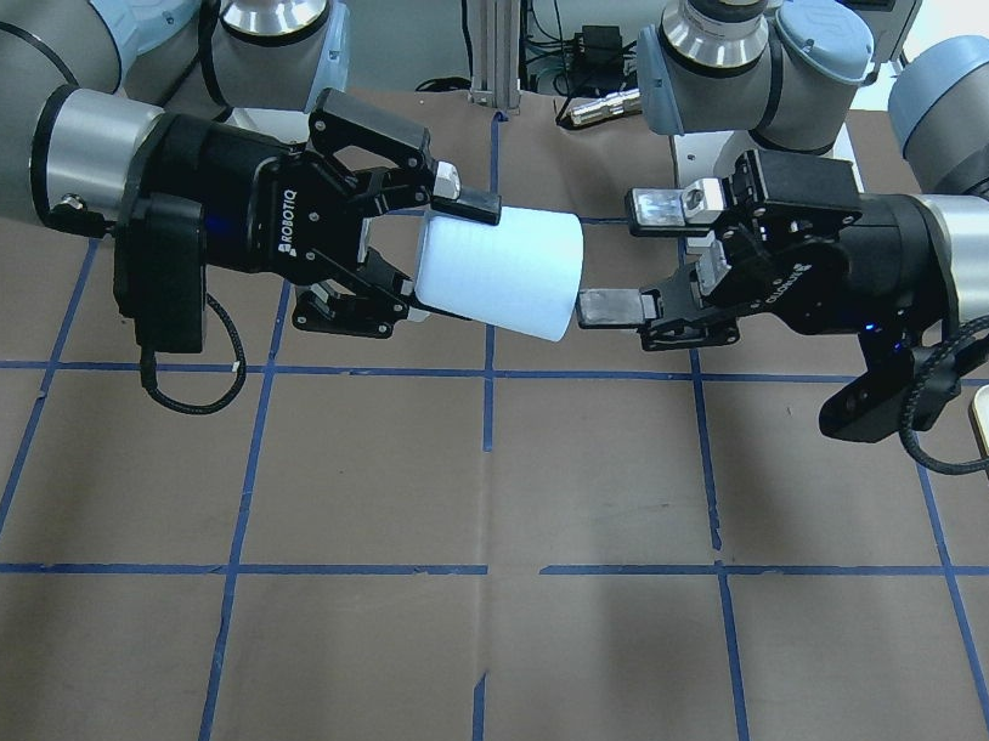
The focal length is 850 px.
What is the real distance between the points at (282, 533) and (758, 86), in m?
0.705
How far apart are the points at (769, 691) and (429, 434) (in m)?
0.440
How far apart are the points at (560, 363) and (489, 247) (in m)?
0.533
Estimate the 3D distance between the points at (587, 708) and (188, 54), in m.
0.798
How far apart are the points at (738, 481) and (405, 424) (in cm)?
37.0
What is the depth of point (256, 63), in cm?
90.6
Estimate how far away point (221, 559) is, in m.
0.844
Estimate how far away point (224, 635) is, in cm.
80.4
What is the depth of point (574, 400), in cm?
95.3
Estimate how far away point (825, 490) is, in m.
0.913
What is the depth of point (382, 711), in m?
0.777
